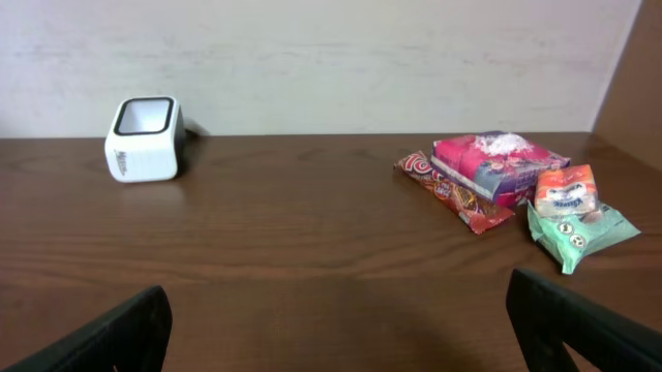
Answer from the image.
left or right the red snack packet located at x=479, y=212: right
depth at the red snack packet located at x=479, y=212: 38.4 cm
